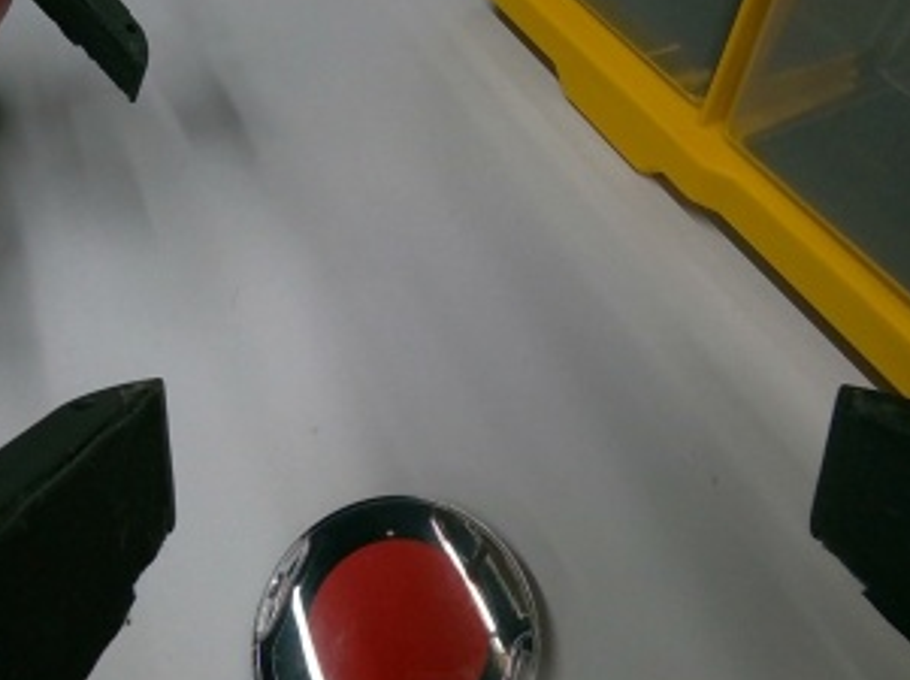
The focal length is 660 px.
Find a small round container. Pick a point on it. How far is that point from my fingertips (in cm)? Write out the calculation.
Where the fingertips would meet: pixel (477, 388), depth: about 11.2 cm
Small round container: pixel (397, 630), depth: about 14.4 cm
Forward = object depth - fingertip depth = 14.4 - 11.2 = 3.2 cm
Right of the fingertips: about -1.5 cm
Down from the fingertips: about 5.5 cm
Total distance = sqrt(forward^2 + right^2 + down^2) = sqrt(3.2^2 + (-1.5)^2 + 5.5^2) = 6.5 cm
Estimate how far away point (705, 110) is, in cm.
19.9
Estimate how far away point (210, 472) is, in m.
0.174
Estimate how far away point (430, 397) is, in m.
0.183
